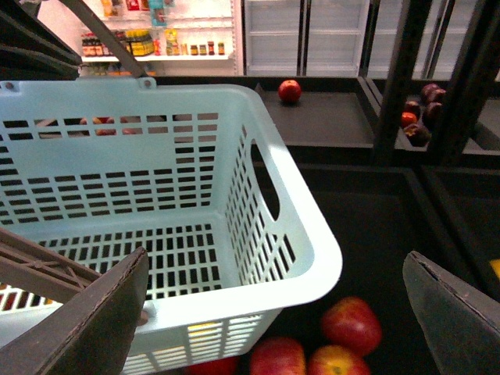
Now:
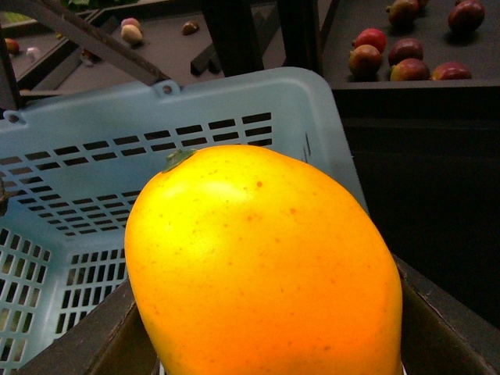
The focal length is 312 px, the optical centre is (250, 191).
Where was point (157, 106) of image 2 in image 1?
[136, 95]
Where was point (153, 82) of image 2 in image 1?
[139, 75]
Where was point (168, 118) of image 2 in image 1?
[142, 106]
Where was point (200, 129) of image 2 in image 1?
[165, 119]
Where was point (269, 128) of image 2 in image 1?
[215, 126]
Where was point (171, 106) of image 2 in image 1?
[146, 96]
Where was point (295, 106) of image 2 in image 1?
[237, 108]
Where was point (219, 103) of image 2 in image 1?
[182, 100]
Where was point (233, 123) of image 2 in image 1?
[190, 118]
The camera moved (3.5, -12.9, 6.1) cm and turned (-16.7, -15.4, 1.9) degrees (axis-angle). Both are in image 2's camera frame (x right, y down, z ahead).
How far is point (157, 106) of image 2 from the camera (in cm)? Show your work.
Match in image 1: (136, 95)
Lens distortion: small
With the camera's turn undone = (136, 95) rotated by (16.7, 15.4, -1.9) degrees = (211, -5)
Parallax in y = -5 - 106 = -111 px
Pixels from centre = -5 - 191 = -196 px
Depth = (focal length * move down - pixels from centre * move ahead) / parallax = (312 * (-12.9) - (-196) * 6.1) / (-111) = (-4024.8 - (-1195.6)) / (-111) = -2829.2 / (-111) = 25.5 cm
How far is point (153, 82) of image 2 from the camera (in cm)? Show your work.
Match in image 1: (139, 75)
Lens distortion: small
With the camera's turn undone = (139, 75) rotated by (16.7, 15.4, -1.9) degrees = (212, -30)
Parallax in y = -30 - 82 = -112 px
Pixels from centre = -30 - 191 = -221 px
Depth = (focal length * move down - pixels from centre * move ahead) / parallax = (312 * (-12.9) - (-221) * 6.1) / (-112) = (-4024.8 - (-1348.1)) / (-112) = -2676.7 / (-112) = 23.9 cm
